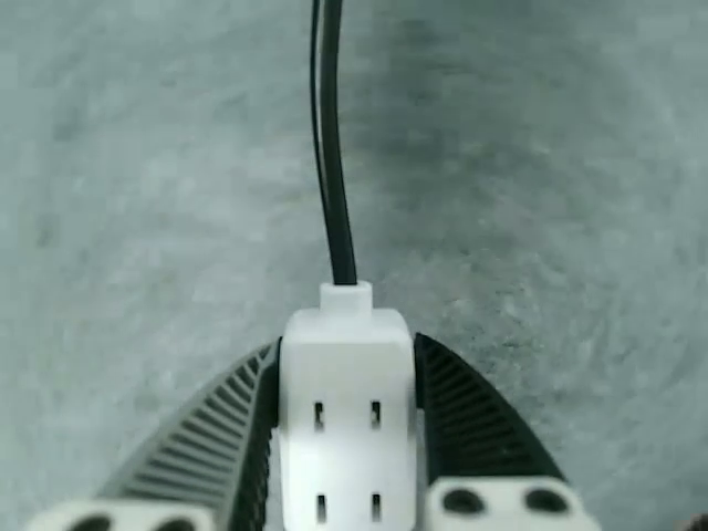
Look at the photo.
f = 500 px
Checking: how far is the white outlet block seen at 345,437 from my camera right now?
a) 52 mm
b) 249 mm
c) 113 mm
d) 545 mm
c) 113 mm

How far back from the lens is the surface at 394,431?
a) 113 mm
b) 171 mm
a) 113 mm

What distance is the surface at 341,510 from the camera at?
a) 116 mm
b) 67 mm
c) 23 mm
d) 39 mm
a) 116 mm

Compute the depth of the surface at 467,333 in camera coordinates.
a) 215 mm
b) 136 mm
a) 215 mm

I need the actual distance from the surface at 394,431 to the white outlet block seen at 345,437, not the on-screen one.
11 mm

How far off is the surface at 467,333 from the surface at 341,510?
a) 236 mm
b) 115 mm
b) 115 mm

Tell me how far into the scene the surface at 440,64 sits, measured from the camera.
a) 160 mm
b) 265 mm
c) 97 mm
a) 160 mm

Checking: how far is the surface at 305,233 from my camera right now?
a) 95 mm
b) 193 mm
b) 193 mm

